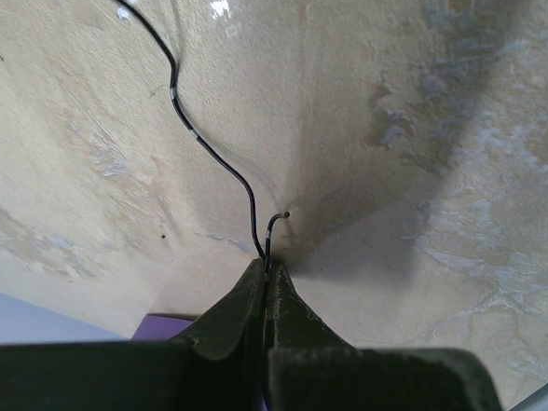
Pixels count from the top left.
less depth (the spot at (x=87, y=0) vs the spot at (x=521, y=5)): the spot at (x=521, y=5)
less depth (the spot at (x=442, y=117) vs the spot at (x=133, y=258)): the spot at (x=442, y=117)
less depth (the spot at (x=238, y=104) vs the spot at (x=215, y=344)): the spot at (x=215, y=344)
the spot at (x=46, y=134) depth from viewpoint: 0.139 m
